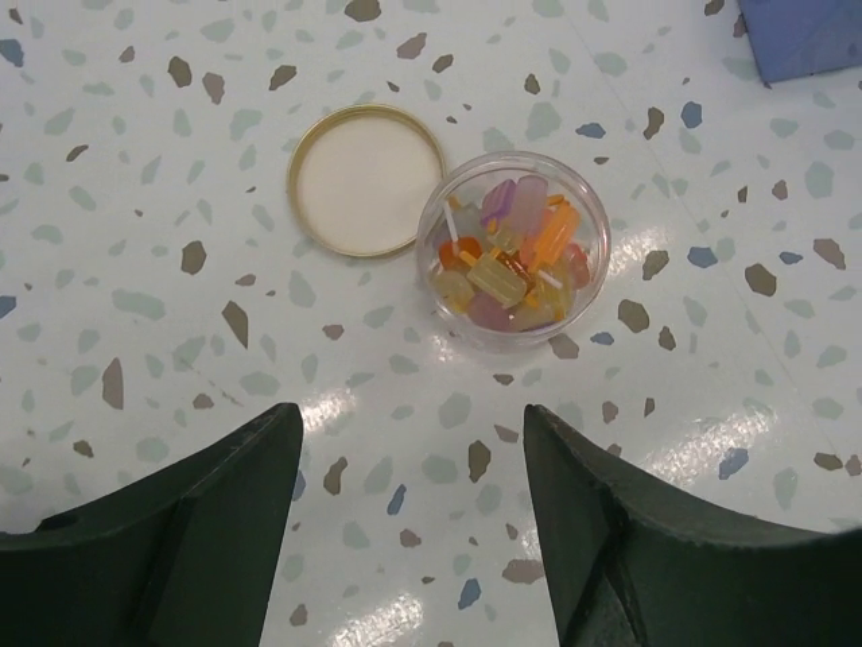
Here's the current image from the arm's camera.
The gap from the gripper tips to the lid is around 183 millimetres.
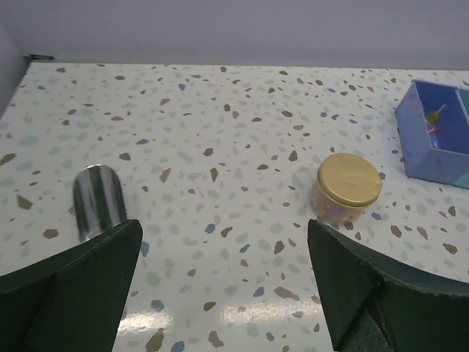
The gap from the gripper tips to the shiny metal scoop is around 250 millimetres.
